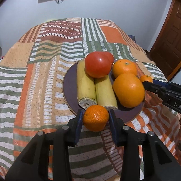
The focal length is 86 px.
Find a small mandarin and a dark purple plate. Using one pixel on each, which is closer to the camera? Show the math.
Small mandarin: pixel (95, 117), depth ≈ 10.0 cm
Dark purple plate: pixel (68, 89), depth ≈ 16.8 cm
Compare the depths: 10.0 < 16.8
Closer to the camera: small mandarin
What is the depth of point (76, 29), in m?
0.327
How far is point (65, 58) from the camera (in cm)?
22.8
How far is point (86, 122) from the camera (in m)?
0.103
